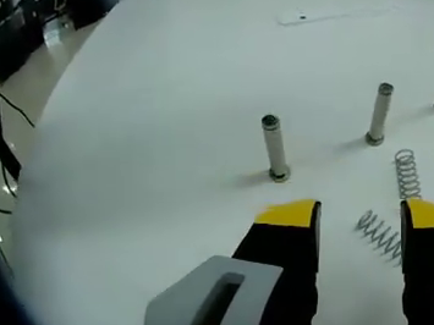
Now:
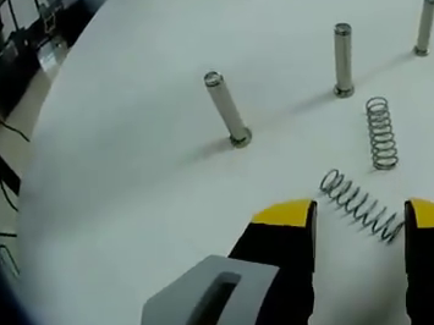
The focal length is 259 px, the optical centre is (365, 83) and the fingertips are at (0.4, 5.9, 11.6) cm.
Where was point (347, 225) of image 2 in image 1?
[380, 255]
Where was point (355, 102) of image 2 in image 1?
[384, 150]
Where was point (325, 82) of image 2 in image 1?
[357, 129]
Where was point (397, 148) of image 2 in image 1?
[420, 194]
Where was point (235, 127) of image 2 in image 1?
[277, 164]
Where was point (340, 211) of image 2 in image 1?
[373, 244]
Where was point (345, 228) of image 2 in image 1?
[378, 257]
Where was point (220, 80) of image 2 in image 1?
[277, 123]
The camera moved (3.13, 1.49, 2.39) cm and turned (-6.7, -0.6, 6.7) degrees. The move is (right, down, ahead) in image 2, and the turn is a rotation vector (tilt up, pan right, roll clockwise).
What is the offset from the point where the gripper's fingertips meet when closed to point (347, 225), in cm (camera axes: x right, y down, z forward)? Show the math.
In image 1: (380, 255)
Lens distortion: too large to triangulate
Depth ≈ 12.5 cm
Right of the camera ≈ -0.9 cm
Down from the camera ≈ 7.7 cm
Offset = (right, down, depth) - fingertips = (-0.9, 7.7, 12.5) - (0.4, 5.9, 11.6) = (-1.3, 1.8, 0.9) cm
Would the fingertips close on that exact spot? no
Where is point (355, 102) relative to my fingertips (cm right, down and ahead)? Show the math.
In image 1: (384, 150)
Lens distortion: small
With the camera's turn undone = (384, 150) rotated by (6.7, 0.6, -6.7) degrees = (392, 116)
Shift in x = 392 - 355 = 37 px
Pixels from centre = 392 - 365 = 27 px
Depth = (focal length · move right - pixels from centre · move ahead) / shift = (259 · 3.13 - 27 · 2.39) / 37 = (810.67 - 64.53) / 37 = 746.14 / 37 = 20.2 cm
Right of the camera = (x - centre x) · depth / focal length = (355 - 365) · 20.2 / 259 = -0.8 cm
Down from the camera = (y - centre y) · depth / focal length = (102 - 83) · 20.2 / 259 = 1.5 cm
Offset = (right, down, depth) - fingertips = (-0.8, 1.5, 20.2) - (0.4, 5.9, 11.6) = (-1.2, -4.4, 8.6) cm
Would the fingertips close on that exact spot? no
